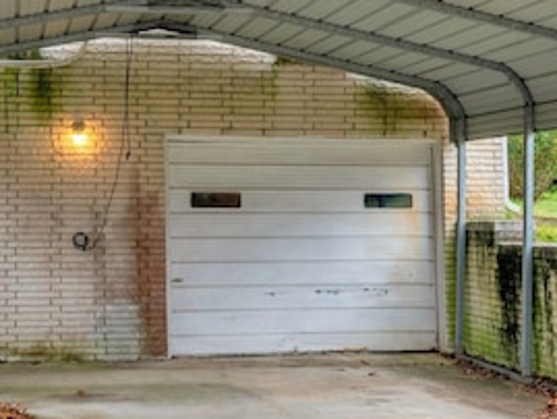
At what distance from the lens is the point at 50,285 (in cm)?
921

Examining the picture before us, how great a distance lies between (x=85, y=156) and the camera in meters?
9.32

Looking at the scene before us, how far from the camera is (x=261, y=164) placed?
32.4 ft

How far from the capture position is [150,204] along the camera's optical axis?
9445 millimetres

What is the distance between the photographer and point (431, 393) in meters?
8.09

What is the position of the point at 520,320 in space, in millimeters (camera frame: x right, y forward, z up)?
(2240, 8874, -1030)

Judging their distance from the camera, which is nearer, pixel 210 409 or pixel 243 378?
pixel 210 409

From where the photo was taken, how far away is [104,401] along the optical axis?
7416 millimetres

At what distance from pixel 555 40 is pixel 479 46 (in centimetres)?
86

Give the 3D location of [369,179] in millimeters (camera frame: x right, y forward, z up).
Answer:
(969, 10136, 322)

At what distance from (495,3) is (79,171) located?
448cm

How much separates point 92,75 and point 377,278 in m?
3.70

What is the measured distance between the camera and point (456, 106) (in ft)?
32.9

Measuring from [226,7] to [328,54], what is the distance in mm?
1717

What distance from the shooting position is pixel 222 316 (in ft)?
31.9

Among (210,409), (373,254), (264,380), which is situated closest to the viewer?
(210,409)

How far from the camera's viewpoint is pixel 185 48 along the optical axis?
9555 millimetres

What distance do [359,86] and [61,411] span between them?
192 inches

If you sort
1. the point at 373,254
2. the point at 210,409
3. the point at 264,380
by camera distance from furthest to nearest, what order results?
the point at 373,254
the point at 264,380
the point at 210,409

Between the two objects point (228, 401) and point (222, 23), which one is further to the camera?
point (222, 23)

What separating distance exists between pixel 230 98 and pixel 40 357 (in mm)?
3265

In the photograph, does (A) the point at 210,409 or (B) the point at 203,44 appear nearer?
(A) the point at 210,409

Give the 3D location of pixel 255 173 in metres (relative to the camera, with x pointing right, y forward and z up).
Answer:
(-0.25, 9.84, 0.38)
